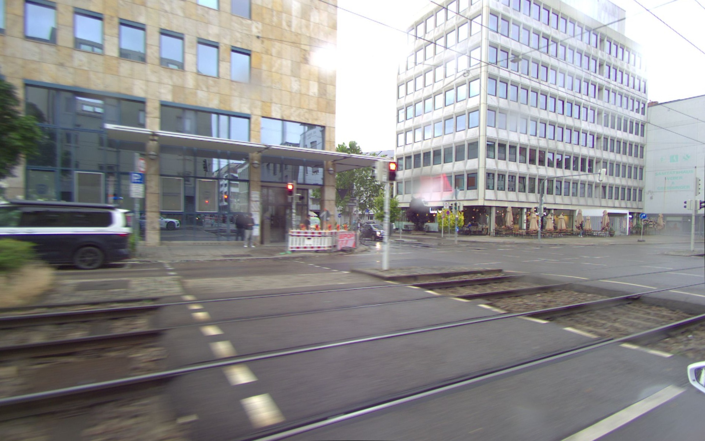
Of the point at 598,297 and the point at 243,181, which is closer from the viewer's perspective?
the point at 598,297

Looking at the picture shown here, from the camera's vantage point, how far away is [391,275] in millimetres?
9612

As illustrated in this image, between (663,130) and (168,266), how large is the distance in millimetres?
71806

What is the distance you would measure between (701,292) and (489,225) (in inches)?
1295

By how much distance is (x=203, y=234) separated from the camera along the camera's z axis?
61.6ft

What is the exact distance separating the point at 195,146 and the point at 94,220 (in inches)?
332

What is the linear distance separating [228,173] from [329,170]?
5894mm

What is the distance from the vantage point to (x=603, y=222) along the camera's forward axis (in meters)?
43.8

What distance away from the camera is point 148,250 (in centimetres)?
1525

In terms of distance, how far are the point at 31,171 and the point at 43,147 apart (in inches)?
42.2

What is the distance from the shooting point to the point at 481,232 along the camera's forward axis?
133ft

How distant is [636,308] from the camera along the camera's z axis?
297 inches

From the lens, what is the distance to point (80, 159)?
631 inches

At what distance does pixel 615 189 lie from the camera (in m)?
54.5

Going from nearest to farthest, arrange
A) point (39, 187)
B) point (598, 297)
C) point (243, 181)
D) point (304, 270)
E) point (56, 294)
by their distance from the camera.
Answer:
1. point (56, 294)
2. point (598, 297)
3. point (304, 270)
4. point (39, 187)
5. point (243, 181)

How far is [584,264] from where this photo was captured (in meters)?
13.7

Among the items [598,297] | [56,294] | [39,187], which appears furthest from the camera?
[39,187]

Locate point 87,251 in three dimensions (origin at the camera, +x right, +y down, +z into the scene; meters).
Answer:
(-8.11, 0.83, 10.93)

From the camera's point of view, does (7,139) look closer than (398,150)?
Yes

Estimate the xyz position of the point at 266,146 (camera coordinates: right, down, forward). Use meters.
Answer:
(-4.46, -3.70, 18.15)

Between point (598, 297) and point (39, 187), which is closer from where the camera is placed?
point (598, 297)

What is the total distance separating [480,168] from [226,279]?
1395 inches

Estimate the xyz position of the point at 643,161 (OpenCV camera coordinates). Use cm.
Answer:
(4670, -966, 5847)
